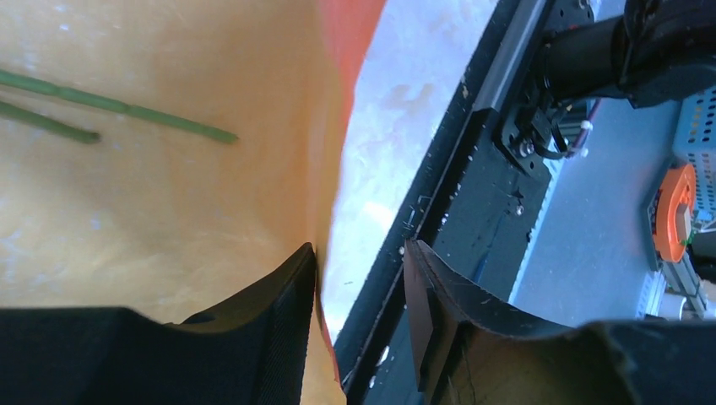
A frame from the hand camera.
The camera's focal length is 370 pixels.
(1) Compute the depth of point (x=189, y=83) in camera coordinates.
(A) 40 millimeters (B) 160 millimeters (C) 20 millimeters (D) 80 millimeters
Solution: (B)
(2) Quick one: depth of point (x=31, y=197)?
(A) 221 millimeters (B) 374 millimeters (C) 130 millimeters
Solution: (C)
(3) Could you figure out which of point (x=385, y=315) and point (x=524, y=134) is farther away?
(A) point (x=524, y=134) (B) point (x=385, y=315)
Solution: (A)
